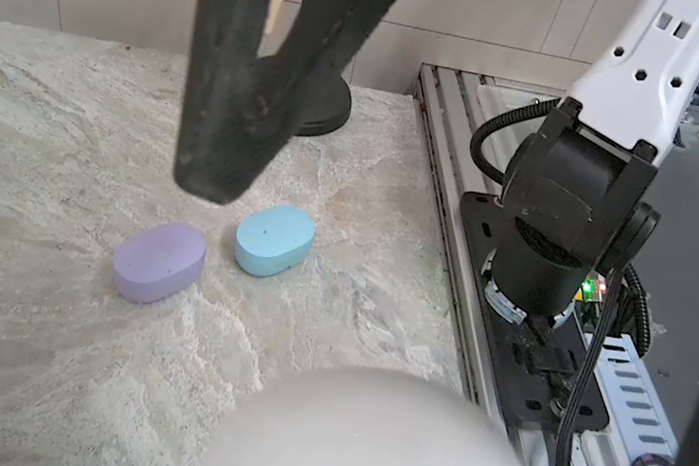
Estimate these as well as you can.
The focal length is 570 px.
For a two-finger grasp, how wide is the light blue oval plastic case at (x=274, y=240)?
60mm.

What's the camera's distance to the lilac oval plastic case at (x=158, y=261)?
372mm.

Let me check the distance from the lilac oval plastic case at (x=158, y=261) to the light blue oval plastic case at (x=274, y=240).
78mm.

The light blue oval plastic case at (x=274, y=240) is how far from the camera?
407mm.

